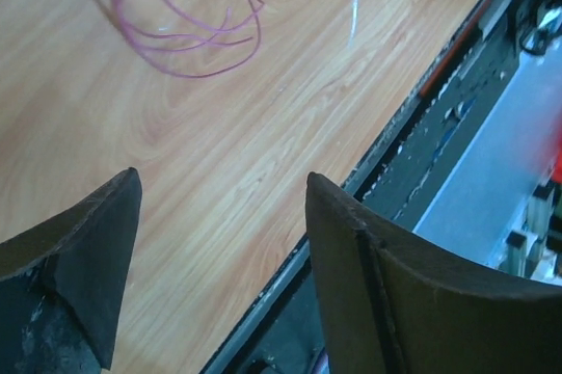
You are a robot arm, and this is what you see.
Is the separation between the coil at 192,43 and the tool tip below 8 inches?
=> Yes.
